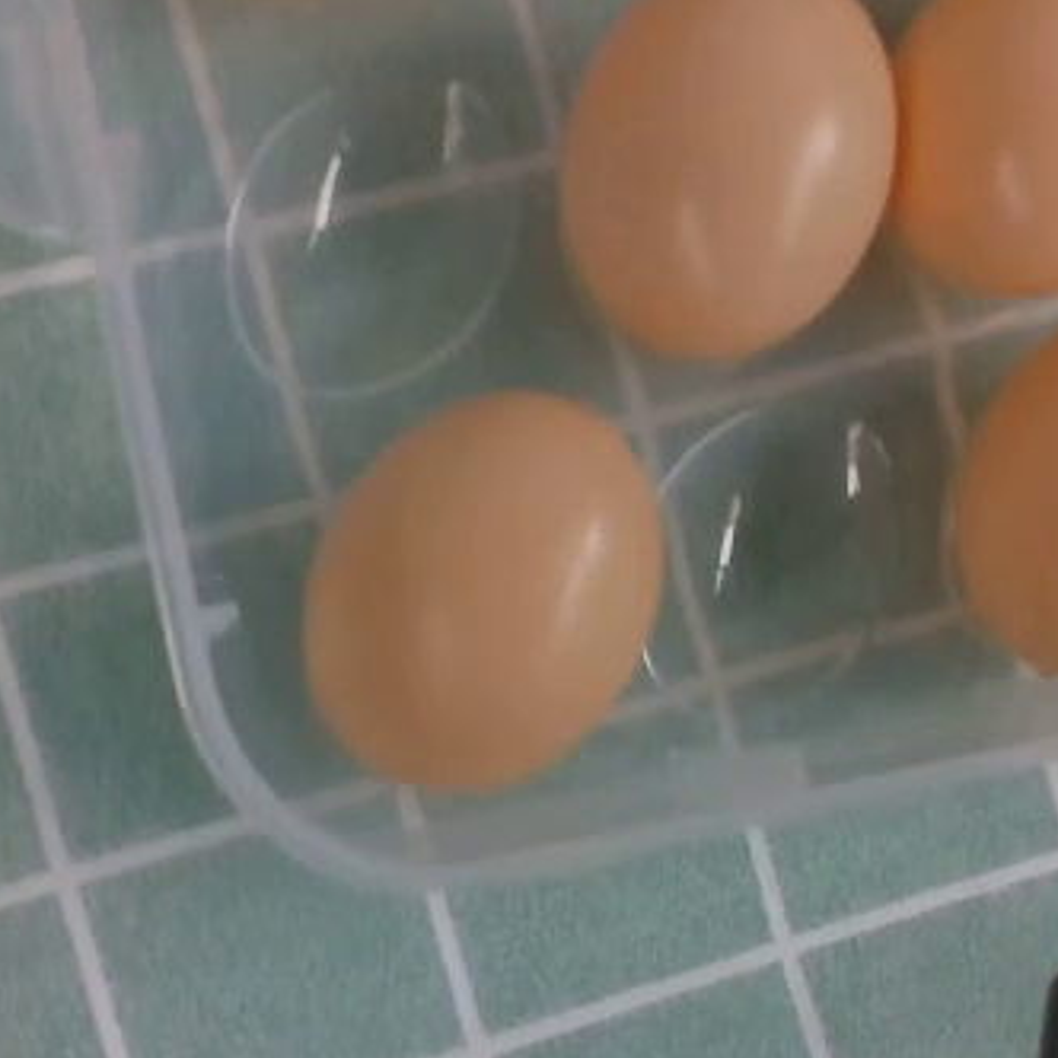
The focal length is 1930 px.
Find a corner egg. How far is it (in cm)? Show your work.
Pixel: (489, 591)
Endpoints: (482, 396), (482, 788)
Size in the image = 788 − 396 = 392 px
Actual size ≈ 5.0 cm
Distance = focal length × actual size ÷ size in the image = 1930 × 5.0 ÷ 392 = 24.6 cm
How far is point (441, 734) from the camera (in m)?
0.24
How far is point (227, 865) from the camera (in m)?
0.27
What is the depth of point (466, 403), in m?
0.25
